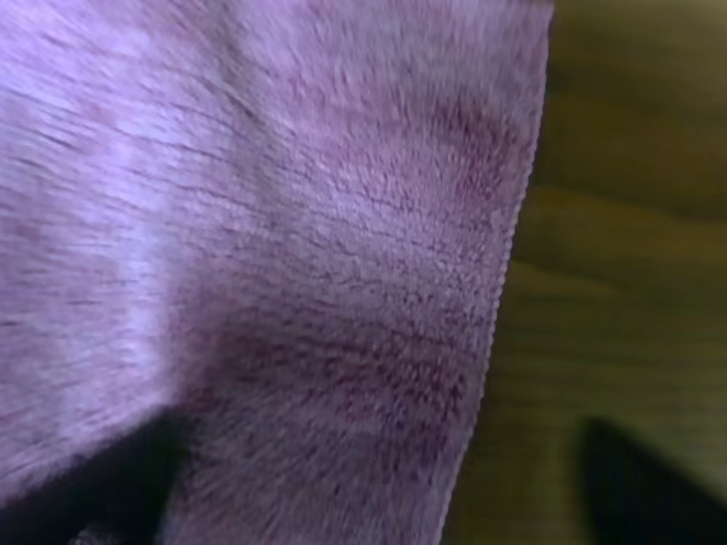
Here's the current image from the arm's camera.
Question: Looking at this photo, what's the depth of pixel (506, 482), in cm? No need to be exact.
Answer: Estimated at 11 centimeters.

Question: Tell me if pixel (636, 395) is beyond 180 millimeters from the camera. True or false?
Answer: False

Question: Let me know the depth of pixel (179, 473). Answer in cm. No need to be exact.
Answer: Maybe 10 centimeters.

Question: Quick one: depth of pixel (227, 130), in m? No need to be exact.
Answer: I'd say 0.11 meters.

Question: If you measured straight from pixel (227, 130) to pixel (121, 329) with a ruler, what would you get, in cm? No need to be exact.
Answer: The distance is about 5 centimeters.

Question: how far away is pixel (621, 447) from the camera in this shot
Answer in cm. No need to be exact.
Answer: Approximately 8 centimeters.

